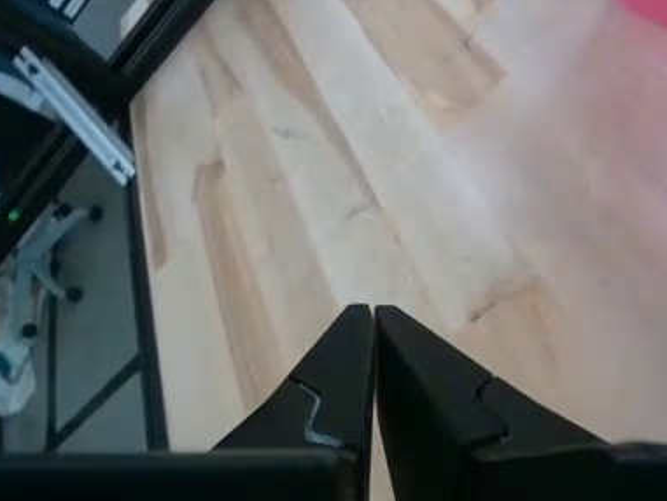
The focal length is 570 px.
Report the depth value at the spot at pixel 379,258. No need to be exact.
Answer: roughly 28 cm
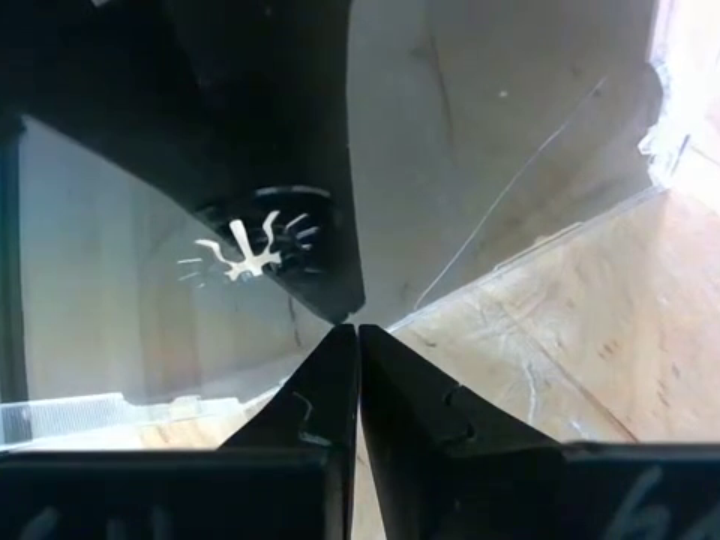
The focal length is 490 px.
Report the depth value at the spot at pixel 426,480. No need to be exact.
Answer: roughly 6 cm
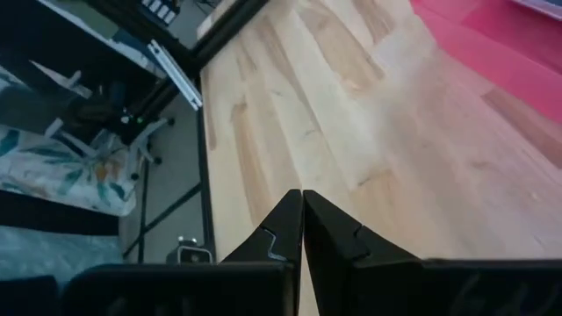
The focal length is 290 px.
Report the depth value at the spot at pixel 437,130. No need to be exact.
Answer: roughly 24 cm
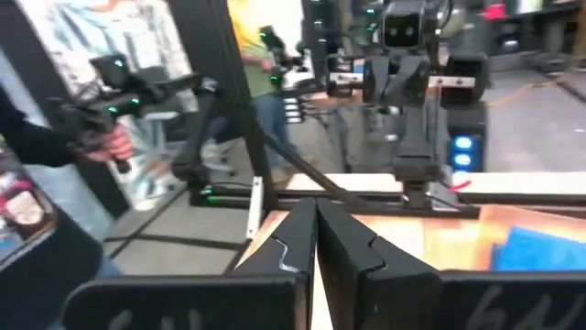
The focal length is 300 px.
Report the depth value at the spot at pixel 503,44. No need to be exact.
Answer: roughly 383 cm
